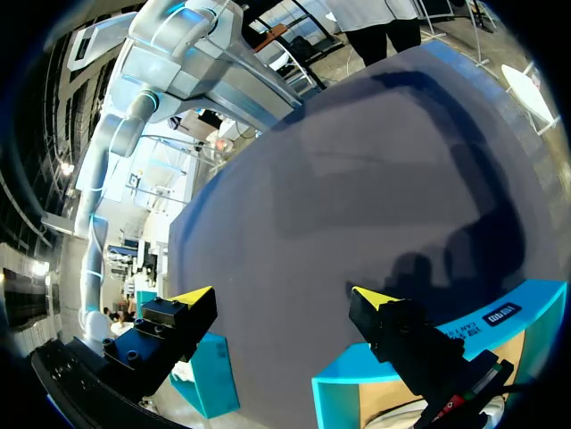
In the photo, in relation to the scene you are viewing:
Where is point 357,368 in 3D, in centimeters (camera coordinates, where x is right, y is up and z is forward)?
(9.3, -18.9, 16.9)

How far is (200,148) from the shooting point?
129.35 inches

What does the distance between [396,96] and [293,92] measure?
721 mm

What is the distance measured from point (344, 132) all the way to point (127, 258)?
5.52m

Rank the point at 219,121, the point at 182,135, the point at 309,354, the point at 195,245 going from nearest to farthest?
the point at 309,354
the point at 195,245
the point at 219,121
the point at 182,135

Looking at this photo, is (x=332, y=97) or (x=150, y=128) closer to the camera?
(x=332, y=97)

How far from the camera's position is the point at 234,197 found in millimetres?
626

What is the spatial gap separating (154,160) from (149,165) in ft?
0.99

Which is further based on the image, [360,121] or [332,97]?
[332,97]

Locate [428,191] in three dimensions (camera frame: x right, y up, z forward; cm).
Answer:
(25.2, 4.7, 25.6)

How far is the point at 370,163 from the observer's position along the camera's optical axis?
0.34m

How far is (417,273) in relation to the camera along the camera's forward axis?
243 millimetres

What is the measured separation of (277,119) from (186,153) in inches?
100.87

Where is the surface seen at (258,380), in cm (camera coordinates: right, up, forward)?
(-7.2, -45.2, 38.2)

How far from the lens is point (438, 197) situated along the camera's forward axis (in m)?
0.24

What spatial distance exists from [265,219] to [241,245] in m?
0.12

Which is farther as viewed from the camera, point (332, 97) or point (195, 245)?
point (195, 245)

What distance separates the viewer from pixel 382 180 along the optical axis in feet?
1.05

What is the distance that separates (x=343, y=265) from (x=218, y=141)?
244.8 cm

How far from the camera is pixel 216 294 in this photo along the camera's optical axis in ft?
1.90

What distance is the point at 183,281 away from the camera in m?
0.79

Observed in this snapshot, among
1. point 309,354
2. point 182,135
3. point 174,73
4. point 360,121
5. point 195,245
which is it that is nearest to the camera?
point 309,354

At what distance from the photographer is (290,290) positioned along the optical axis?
39.7 centimetres
